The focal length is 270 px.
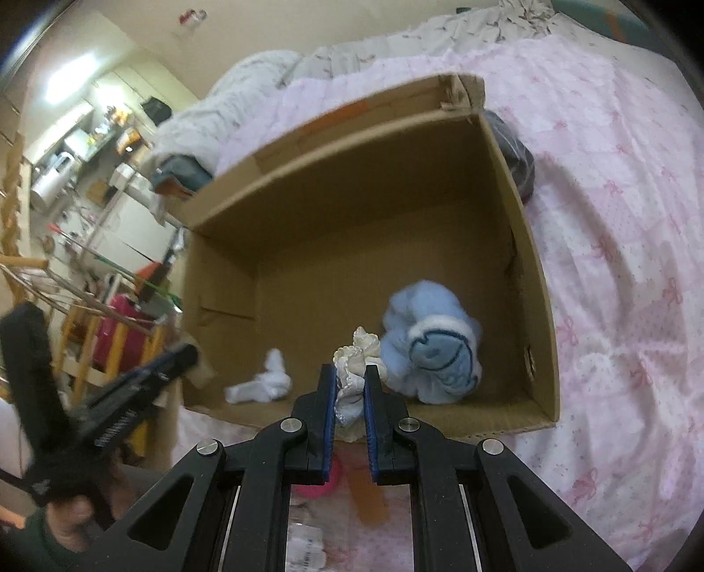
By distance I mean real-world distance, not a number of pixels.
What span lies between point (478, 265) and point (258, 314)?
0.247m

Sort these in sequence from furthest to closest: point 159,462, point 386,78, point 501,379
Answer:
1. point 159,462
2. point 386,78
3. point 501,379

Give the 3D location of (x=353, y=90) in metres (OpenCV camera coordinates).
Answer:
(0.010, -0.578, 0.561)

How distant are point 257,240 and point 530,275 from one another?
265 mm

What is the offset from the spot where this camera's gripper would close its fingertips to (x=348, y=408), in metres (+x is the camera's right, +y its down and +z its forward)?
(-0.002, 0.010, -0.012)

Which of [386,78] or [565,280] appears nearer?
[565,280]

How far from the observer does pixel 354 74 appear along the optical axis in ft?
1.962

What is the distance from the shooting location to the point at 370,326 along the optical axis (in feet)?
0.806

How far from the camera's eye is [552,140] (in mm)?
218

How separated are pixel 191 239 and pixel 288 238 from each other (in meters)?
0.108

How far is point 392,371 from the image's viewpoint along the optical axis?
196mm

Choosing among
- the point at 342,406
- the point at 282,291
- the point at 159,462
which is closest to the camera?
the point at 342,406

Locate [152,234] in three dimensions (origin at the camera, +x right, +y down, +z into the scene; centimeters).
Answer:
(-194.9, -70.2, 209.3)

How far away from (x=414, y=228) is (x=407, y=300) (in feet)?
0.262

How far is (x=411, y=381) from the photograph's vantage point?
0.637 ft

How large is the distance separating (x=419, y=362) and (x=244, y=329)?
21.3 cm

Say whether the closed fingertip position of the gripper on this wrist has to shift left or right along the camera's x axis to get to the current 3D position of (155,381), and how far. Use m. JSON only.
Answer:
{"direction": "left", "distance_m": 0.127}

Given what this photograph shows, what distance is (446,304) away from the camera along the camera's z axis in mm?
170

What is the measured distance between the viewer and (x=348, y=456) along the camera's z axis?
203mm

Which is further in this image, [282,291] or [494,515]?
[282,291]

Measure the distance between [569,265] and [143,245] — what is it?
113.62 inches

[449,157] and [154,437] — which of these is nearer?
[449,157]

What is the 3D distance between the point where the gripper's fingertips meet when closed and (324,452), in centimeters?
5.9

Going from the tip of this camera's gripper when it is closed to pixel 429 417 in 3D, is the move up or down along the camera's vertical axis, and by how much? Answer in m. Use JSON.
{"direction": "down", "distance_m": 0.036}

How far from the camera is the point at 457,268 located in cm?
21.9

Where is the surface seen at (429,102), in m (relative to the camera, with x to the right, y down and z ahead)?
(0.097, -0.247, 0.251)

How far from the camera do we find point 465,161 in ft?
0.563
